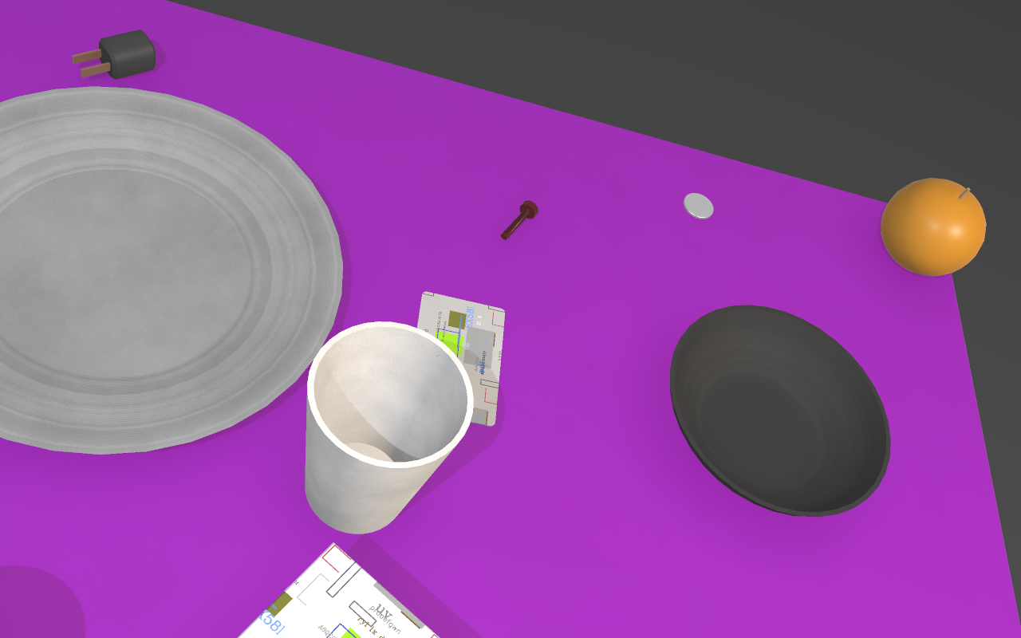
Would you mind estimating how wide the cup at column 382, row 418 is? Use millimeters. Digits only. Answer: 74
Of the cup at column 382, row 418 and the plug at column 120, row 56, which has the smaller depth? Answer: cup
Which object has the greater depth, the bolt at column 526, row 212 or the plate at column 151, row 270? Answer: bolt
